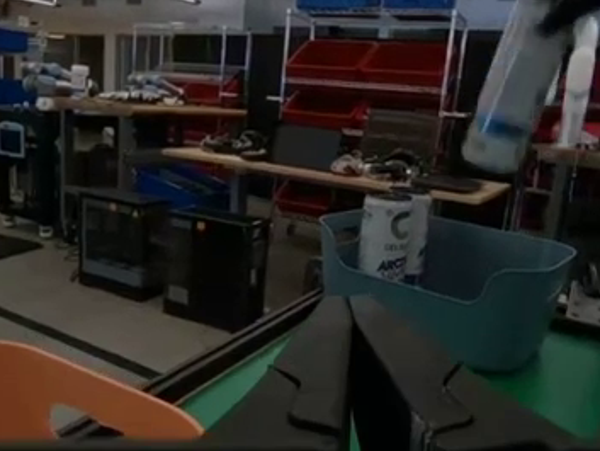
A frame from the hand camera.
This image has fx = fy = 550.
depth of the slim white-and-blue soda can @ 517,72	49.7 cm
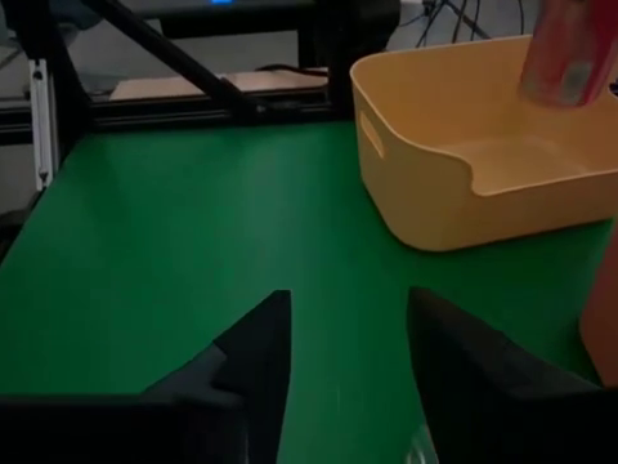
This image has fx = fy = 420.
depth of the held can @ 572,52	34.2 cm
